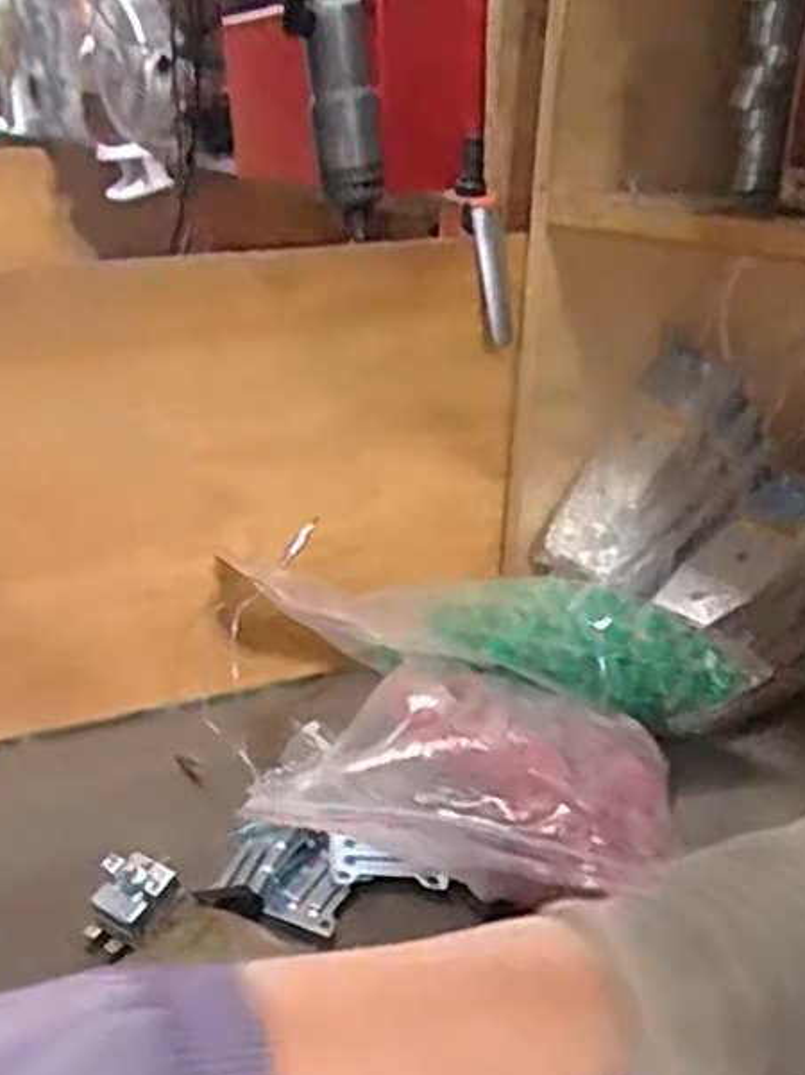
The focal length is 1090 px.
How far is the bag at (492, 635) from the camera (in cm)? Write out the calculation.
Opposite edges: (227, 569), (751, 682)
Actual span ≈ 31.3 cm
Span in the image = √((751 - 227)² + (682 - 569)²) = 536 px
Distance = focal length · actual span / span in the image = 1090 · 31.3 / 536 = 63.7 cm
